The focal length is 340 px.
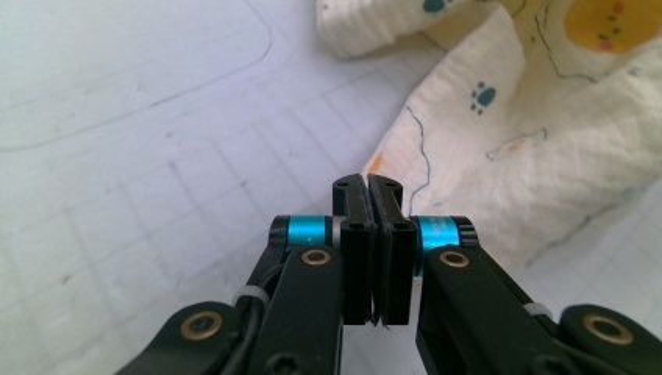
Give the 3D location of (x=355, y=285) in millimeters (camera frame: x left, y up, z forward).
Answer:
(-5, -22, 78)

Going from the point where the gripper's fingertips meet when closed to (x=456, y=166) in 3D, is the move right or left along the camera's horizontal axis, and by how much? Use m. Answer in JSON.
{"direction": "right", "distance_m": 0.046}

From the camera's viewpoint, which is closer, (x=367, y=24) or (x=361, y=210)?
(x=361, y=210)

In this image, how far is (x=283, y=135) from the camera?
15.6cm

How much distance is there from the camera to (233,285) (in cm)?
12.1

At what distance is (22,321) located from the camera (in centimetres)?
10.5

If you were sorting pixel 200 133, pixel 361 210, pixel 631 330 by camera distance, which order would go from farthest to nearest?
pixel 200 133
pixel 361 210
pixel 631 330

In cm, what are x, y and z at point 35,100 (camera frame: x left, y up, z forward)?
(12.5, 3.6, 14.2)

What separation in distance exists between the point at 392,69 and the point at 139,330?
0.556 feet

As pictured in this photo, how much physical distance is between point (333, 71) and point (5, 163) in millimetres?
145

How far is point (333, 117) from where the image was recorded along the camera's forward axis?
6.54 inches

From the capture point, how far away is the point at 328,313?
5.6 centimetres

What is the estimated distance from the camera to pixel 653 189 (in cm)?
18.2

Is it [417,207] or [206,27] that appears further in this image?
[206,27]

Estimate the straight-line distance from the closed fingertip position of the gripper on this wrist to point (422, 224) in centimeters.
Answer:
3.3

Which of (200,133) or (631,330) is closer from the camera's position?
(631,330)

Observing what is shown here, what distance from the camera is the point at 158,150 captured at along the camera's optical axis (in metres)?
0.141

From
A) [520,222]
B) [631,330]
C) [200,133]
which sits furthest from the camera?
[200,133]

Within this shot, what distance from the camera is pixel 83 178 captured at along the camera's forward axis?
13.0cm

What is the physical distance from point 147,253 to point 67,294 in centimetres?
2.6

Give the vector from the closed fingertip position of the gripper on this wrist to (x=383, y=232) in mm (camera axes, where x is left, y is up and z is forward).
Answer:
(-2, -3, -35)

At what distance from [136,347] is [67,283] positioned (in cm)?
3.2

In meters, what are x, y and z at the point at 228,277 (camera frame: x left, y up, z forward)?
(0.037, -0.032, 0.122)

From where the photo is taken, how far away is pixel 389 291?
0.252ft

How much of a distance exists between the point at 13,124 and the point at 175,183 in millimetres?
69

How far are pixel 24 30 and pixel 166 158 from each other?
0.325 ft

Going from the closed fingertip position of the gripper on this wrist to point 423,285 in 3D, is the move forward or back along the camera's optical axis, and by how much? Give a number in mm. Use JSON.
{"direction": "back", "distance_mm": 41}
